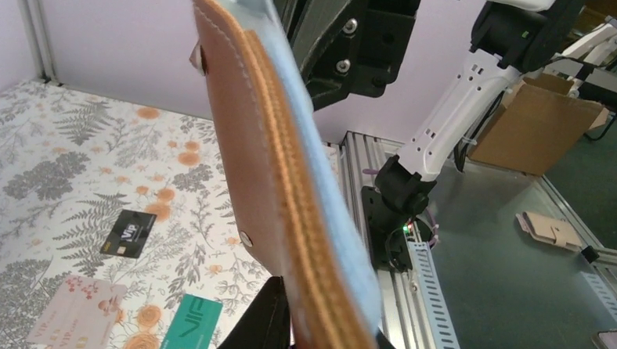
Subtracting the depth of the point at (326, 316) from that of the point at (507, 69) gives 37.0 cm.
The distance from the camera to the point at (228, 262) is 50.6 cm.
From where the picture was taken, the point at (152, 154) is about 63.5 cm away.
Between the point at (529, 145) and the point at (362, 174), the lens is nearest to the point at (362, 174).
Measured from the camera, the point at (481, 195) is 81.4 cm away.
In the real scene, the point at (362, 174) and the point at (481, 195) are separated by 30.2 cm, point to point.
